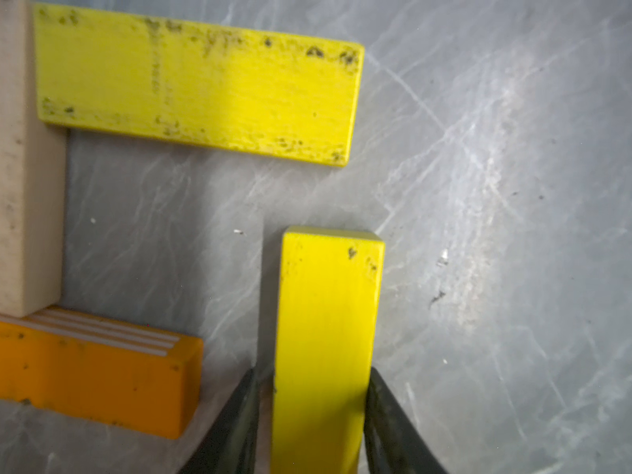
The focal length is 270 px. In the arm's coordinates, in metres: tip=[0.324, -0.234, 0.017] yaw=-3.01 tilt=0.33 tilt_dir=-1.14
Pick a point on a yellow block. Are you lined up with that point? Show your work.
Yellow block: pixel (327, 328)
Going straight down, the gripper lands at: (312, 383)
Gap right in the picture: about 0.006 m
Gap up in the picture: about 0.027 m
Picture right, in the arm's axes = (cos(yaw), sin(yaw)) = (cos(-3.01), sin(-3.01)) = (-0.991, -0.131)
Picture up, in the arm's axes = (-sin(yaw), cos(yaw)) = (0.131, -0.991)
Move = gap right * picture right + gap up * picture up = 0.006 * (-0.991, -0.131) + 0.027 * (0.131, -0.991) = (-0.002, -0.028) m
Goal = tip + move = (0.324, -0.234) + (-0.002, -0.028) = (0.322, -0.262) m
Distance to move = sqrt((-0.002)^2 + (-0.028)^2) = 0.028 m
Lined up (within 0.02 m)? 0.028 >= 0.02, so no
